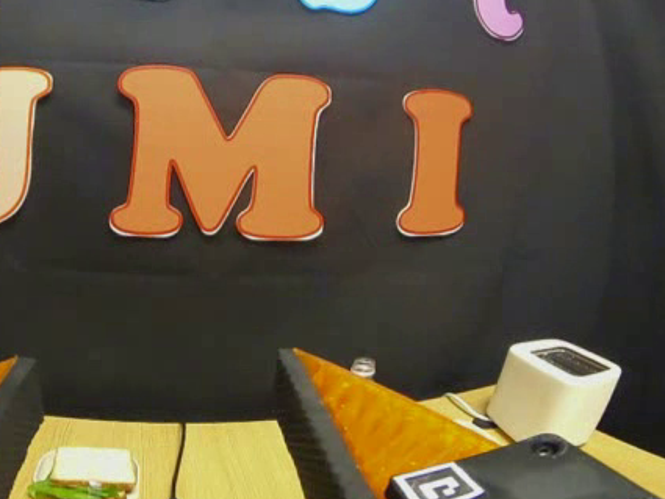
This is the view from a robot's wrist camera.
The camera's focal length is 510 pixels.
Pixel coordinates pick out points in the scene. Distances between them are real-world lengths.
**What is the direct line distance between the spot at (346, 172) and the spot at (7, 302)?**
61.4 cm.

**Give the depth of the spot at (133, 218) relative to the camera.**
72.8 cm.

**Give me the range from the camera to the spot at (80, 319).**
74.6 cm.

